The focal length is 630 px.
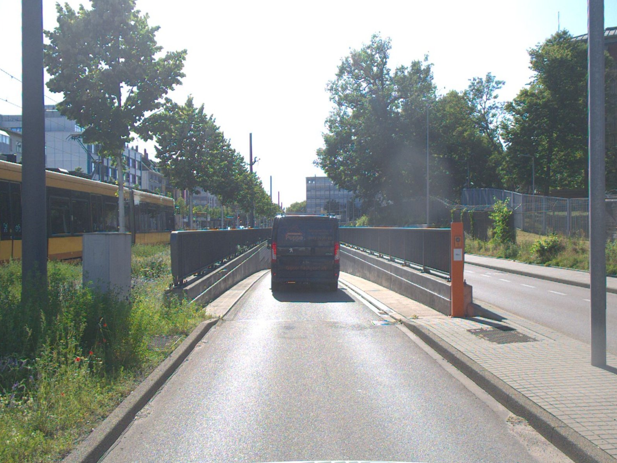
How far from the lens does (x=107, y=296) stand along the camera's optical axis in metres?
7.60

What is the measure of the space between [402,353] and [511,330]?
1.74 meters

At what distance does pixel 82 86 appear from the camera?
502 inches

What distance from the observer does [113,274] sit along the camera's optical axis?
28.4ft

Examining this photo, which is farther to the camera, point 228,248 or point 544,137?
point 544,137

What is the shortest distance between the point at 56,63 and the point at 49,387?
879cm

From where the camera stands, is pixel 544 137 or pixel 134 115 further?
pixel 544 137

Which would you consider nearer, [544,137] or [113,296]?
[113,296]

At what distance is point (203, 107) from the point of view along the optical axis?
77.0ft

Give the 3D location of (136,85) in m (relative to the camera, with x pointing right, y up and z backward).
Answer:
(-3.69, 2.99, -13.54)

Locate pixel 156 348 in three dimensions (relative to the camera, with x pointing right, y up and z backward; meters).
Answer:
(-1.78, -1.30, -7.40)

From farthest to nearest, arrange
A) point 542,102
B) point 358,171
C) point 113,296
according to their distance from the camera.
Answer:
point 358,171, point 542,102, point 113,296

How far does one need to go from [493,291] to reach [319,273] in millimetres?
4759

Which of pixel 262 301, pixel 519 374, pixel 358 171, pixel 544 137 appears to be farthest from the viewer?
pixel 358 171

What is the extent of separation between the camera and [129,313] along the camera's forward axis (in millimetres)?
7093

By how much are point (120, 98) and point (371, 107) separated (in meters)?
56.6

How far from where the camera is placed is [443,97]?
67188 mm

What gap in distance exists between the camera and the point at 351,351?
335 inches

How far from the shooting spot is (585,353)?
7.16 m

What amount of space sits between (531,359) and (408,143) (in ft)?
193

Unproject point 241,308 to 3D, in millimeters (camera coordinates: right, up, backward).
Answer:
(-1474, -1617, -13864)

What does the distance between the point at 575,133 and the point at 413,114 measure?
18.0 metres

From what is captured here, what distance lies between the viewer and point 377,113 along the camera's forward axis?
226ft
